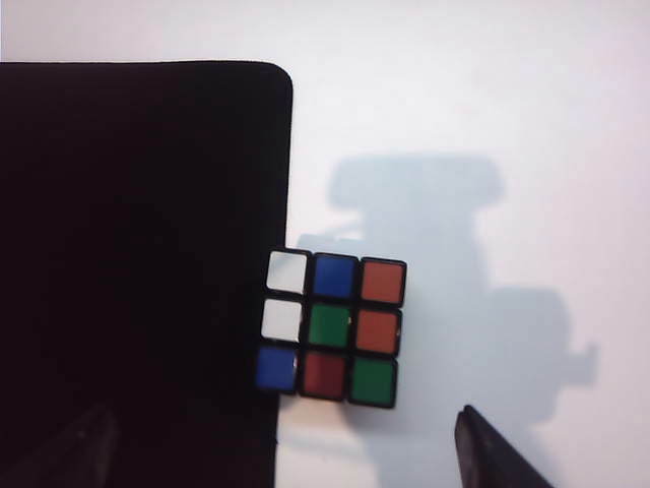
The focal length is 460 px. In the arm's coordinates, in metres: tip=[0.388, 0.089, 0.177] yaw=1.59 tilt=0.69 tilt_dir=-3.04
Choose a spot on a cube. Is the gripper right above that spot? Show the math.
Cube: pixel (331, 326)
Going straight down, the gripper lands at: (325, 368)
Offset right in the picture ≈ 0.002 m
Offset up in the picture ≈ 0.016 m
Picture right, in the arm's axes = (cos(yaw), sin(yaw)) = (cos(1.59), sin(1.59)) = (-0.019, 1.000)
Picture up, in the arm's axes = (-sin(yaw), cos(yaw)) = (-1.000, -0.019)
Move = offset right * picture right + offset up * picture up = 0.002 * (-0.019, 1.000) + 0.016 * (-1.000, -0.019) = (-0.016, 0.002) m
Target = tip + move = (0.388, 0.089) + (-0.016, 0.002) = (0.372, 0.091) m
Length of the move = sqrt((-0.016)^2 + 0.002^2) = 0.016 m
Lined up (within 0.02 m)? 0.016 < 0.02, so yes
